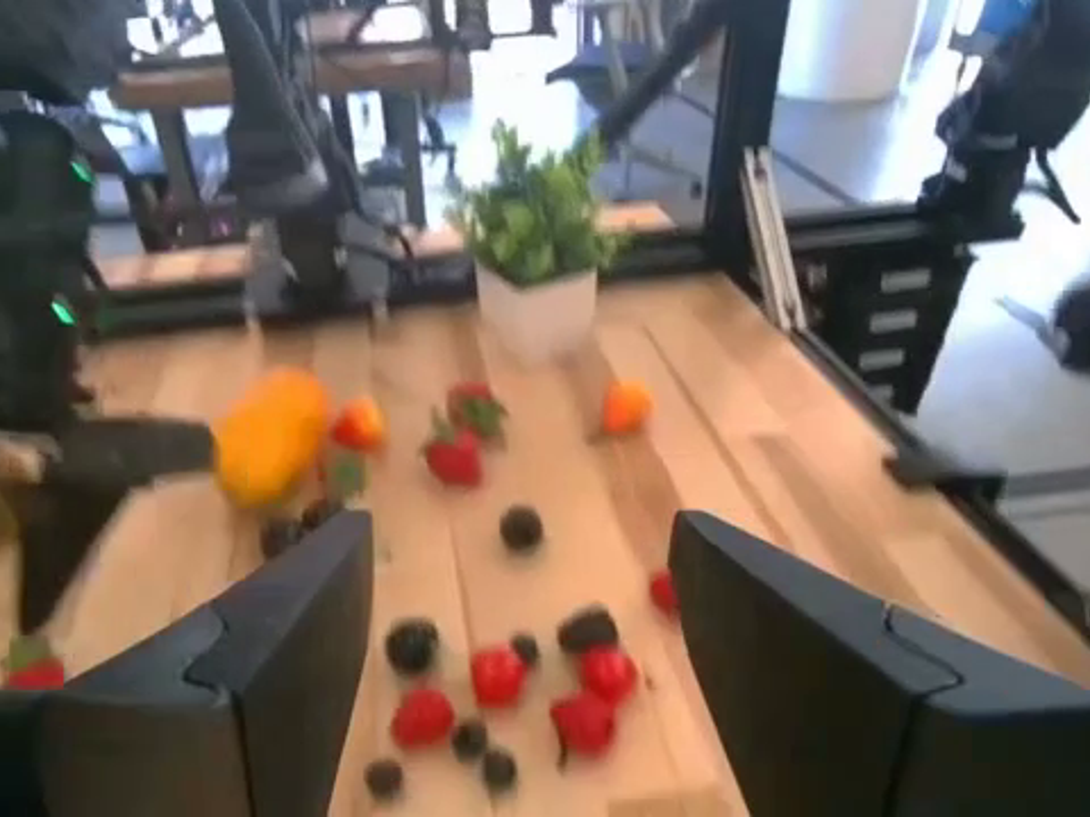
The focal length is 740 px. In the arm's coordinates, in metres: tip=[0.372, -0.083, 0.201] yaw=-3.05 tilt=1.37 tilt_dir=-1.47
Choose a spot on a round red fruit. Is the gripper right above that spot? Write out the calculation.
Round red fruit: pixel (607, 668)
Where the gripper would land: below the picture
Error right in the picture ≈ 0.034 m
Error up in the picture ≈ 0.123 m
Picture right, in the arm's axes = (cos(yaw), sin(yaw)) = (cos(-3.05), sin(-3.05)) = (-0.996, -0.091)
Picture up, in the arm's axes = (-sin(yaw), cos(yaw)) = (0.091, -0.996)
Move = error right · picture right + error up · picture up = 0.034 · (-0.996, -0.091) + 0.123 · (0.091, -0.996) = (-0.023, -0.126) m
New position = tip + move = (0.372, -0.083) + (-0.023, -0.126) = (0.349, -0.209) m
Length of the move = √((-0.023)² + (-0.126)²) = 0.128 m
Lined up (within 0.02 m)? 0.128 ≥ 0.02, so no
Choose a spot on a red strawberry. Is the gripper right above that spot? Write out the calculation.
Red strawberry: pixel (450, 452)
Where the gripper would land: below the picture
Error right in the picture ≈ -0.033 m
Error up in the picture ≈ 0.273 m
Picture right, in the arm's axes = (cos(yaw), sin(yaw)) = (cos(-3.05), sin(-3.05)) = (-0.996, -0.091)
Picture up, in the arm's axes = (-sin(yaw), cos(yaw)) = (0.091, -0.996)
Move = error right · picture right + error up · picture up = -0.033 · (-0.996, -0.091) + 0.273 · (0.091, -0.996) = (0.058, -0.269) m
New position = tip + move = (0.372, -0.083) + (0.058, -0.269) = (0.430, -0.352) m
Length of the move = √(0.058² + (-0.269)²) = 0.275 m
Lined up (within 0.02 m)? 0.275 ≥ 0.02, so no
